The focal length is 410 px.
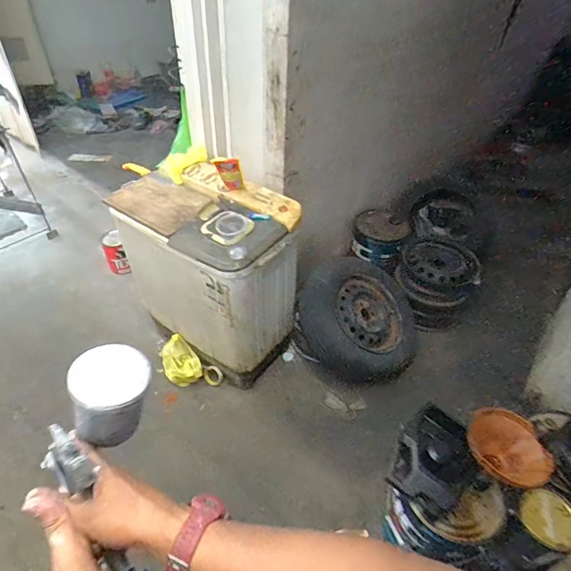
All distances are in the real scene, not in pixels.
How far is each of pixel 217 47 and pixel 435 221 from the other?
151.5cm

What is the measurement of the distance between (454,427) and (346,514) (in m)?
0.703

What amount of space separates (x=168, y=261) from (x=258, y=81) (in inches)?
27.95

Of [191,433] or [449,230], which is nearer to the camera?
[191,433]

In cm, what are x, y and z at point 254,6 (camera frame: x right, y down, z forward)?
(-9.6, -86.7, 128.7)

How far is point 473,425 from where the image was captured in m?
1.127

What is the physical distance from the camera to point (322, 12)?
46.37 inches

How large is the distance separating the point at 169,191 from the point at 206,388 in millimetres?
854

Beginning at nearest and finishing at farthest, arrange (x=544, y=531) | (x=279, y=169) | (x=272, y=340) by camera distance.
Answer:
(x=544, y=531) → (x=279, y=169) → (x=272, y=340)

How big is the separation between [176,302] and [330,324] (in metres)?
0.675

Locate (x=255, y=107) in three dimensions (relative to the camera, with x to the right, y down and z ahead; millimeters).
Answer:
(-111, -656, 1525)

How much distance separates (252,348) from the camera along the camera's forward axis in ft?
5.458

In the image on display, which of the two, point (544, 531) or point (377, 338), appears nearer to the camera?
point (544, 531)

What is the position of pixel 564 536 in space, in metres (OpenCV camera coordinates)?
(0.711, 0.642, 1.056)

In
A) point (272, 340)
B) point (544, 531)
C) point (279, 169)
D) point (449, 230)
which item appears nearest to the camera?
point (544, 531)

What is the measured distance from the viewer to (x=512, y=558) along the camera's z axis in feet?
3.648

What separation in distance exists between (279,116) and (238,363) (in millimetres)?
924

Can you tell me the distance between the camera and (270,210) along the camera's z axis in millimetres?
1473

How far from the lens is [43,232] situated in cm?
249.0

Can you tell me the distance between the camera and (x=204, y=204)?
148.5 cm

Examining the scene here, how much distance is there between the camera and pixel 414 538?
3.982ft

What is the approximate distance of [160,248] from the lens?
4.803 feet

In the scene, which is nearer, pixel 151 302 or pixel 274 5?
pixel 274 5
